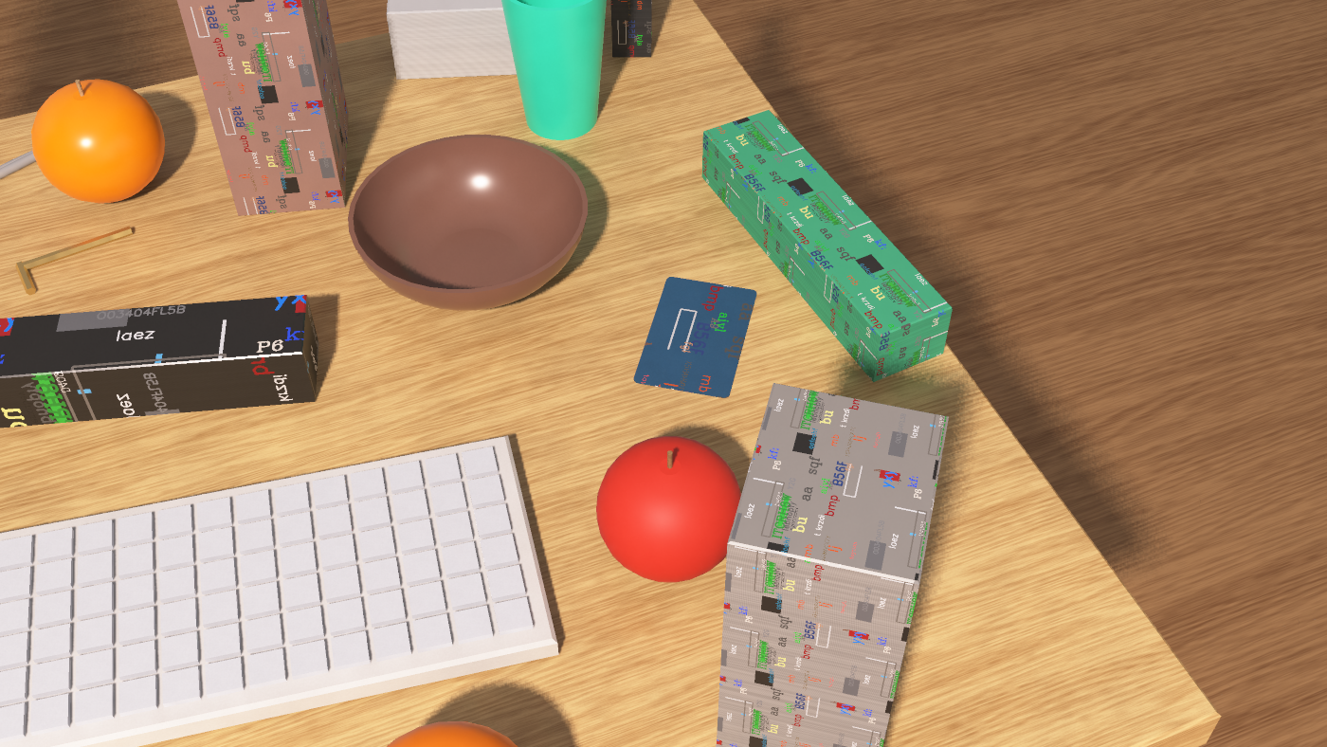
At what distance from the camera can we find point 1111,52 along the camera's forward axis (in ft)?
7.027

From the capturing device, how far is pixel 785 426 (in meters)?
0.534

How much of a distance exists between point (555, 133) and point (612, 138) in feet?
0.121

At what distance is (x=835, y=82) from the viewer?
6.865 ft

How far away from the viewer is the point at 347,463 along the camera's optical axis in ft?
2.527

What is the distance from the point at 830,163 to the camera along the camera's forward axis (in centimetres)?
197.2

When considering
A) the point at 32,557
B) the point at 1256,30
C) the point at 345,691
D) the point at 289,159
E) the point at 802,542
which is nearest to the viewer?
the point at 802,542

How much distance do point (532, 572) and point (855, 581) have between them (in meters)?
0.248

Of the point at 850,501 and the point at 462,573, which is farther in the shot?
the point at 462,573

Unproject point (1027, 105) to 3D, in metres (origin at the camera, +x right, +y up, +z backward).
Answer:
(0.510, 0.375, -2.057)

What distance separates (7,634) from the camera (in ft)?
2.242

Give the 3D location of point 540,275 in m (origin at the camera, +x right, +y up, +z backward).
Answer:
(-0.068, 0.054, -0.809)

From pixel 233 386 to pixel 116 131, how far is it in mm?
194

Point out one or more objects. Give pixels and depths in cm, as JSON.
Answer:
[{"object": "card", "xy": [696, 337], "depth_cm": 83.0}, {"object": "box", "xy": [826, 245], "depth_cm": 82.8}]

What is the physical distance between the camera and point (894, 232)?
1.879m

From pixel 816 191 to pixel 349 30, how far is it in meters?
1.487

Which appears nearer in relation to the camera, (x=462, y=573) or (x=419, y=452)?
(x=462, y=573)

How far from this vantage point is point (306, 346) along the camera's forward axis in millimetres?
785
